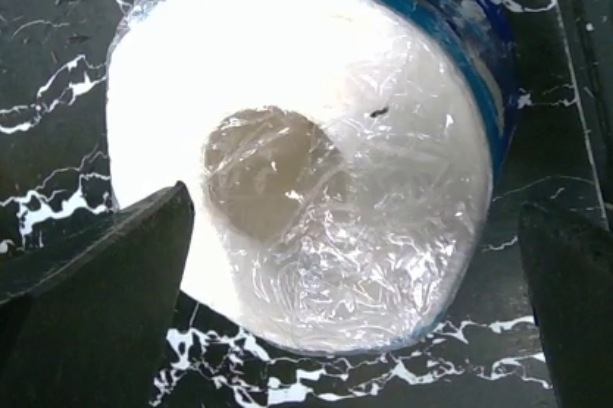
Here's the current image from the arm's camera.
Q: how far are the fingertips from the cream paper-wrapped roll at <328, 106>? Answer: 29 millimetres.
